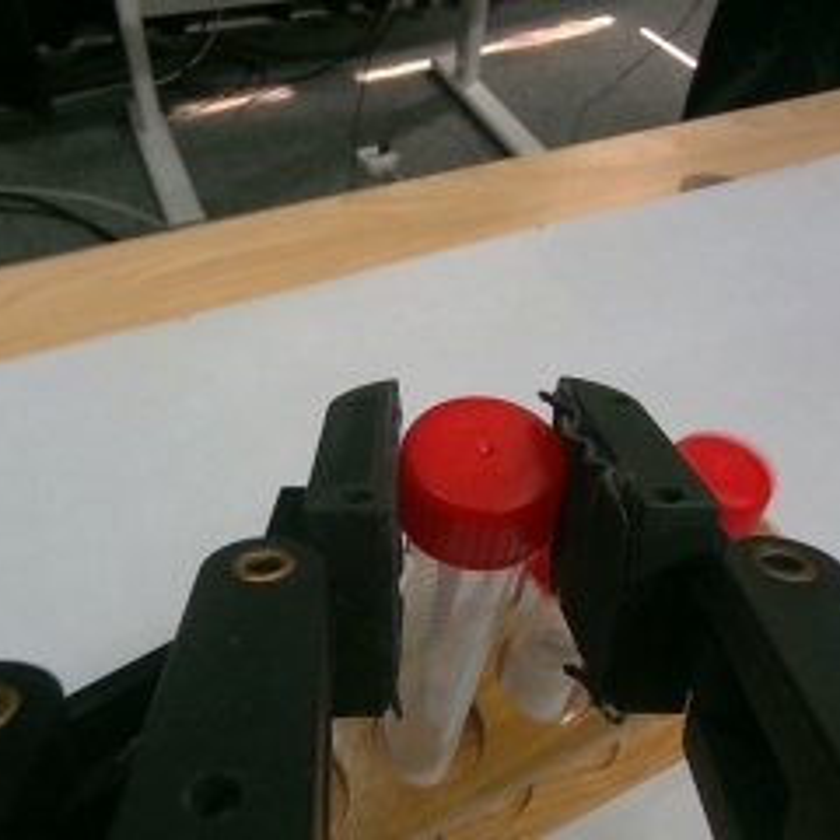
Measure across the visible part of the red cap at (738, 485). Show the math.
Physical size ≈ 1.9 cm
Edges: (711, 436), (759, 521)
Size in the image = √((759 - 711)² + (521 - 436)²) = 98 px
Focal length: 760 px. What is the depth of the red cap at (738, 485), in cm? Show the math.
Depth = focal length · physical size / size in the image = 760 · 1.9 / 98 = 14.7 cm
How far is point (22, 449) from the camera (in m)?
0.303
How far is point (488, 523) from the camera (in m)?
0.077
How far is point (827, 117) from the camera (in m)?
0.576
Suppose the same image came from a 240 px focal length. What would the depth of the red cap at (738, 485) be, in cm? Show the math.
Depth = focal length · physical size / size in the image = 240 · 1.9 / 98 = 4.7 cm
